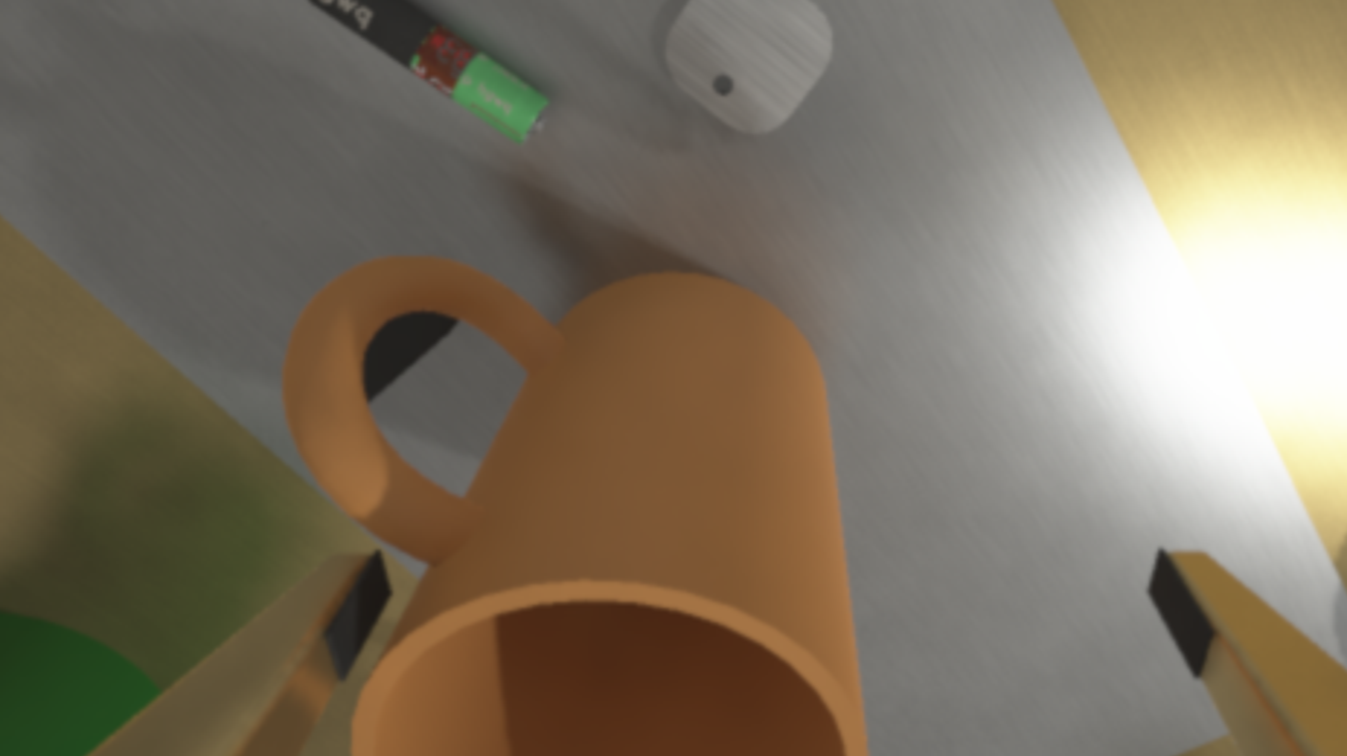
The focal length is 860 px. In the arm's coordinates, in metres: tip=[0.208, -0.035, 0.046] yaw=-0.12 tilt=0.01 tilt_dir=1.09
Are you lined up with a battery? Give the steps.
Battery: pixel (426, 47)
Going straight down, the gripper lands at: (770, 318)
Offset right in the image ≈ -0.063 m
Offset up in the image ≈ 0.059 m
Image right, in the arm's axes = (cos(yaw), sin(yaw)) = (cos(-0.12), sin(-0.12)) = (0.993, -0.120)
Image up, in the arm's axes = (-sin(yaw), cos(yaw)) = (0.120, 0.993)
Move = offset right × image right + offset up × image up = -0.063 × (0.993, -0.120) + 0.059 × (0.120, 0.993) = (-0.055, 0.066) m
New position = tip + move = (0.208, -0.035) + (-0.055, 0.066) = (0.153, 0.031) m
Distance to move = √((-0.055)² + 0.066²) = 0.086 m
Lined up (within 0.02 m)? 0.086 ≥ 0.02, so no
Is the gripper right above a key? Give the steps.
Key: pixel (769, 15)
Going straight down, the gripper lands at: (770, 318)
Offset right in the image ≈ -0.001 m
Offset up in the image ≈ 0.064 m
Image right, in the arm's axes = (cos(yaw), sin(yaw)) = (cos(-0.12), sin(-0.12)) = (0.993, -0.120)
Image up, in the arm's axes = (-sin(yaw), cos(yaw)) = (0.120, 0.993)
Move = offset right × image right + offset up × image up = -0.001 × (0.993, -0.120) + 0.064 × (0.120, 0.993) = (0.007, 0.064) m
New position = tip + move = (0.208, -0.035) + (0.007, 0.064) = (0.215, 0.029) m
Distance to move = √(0.007² + 0.064²) = 0.064 m
Lined up (within 0.02 m)? 0.064 ≥ 0.02, so no
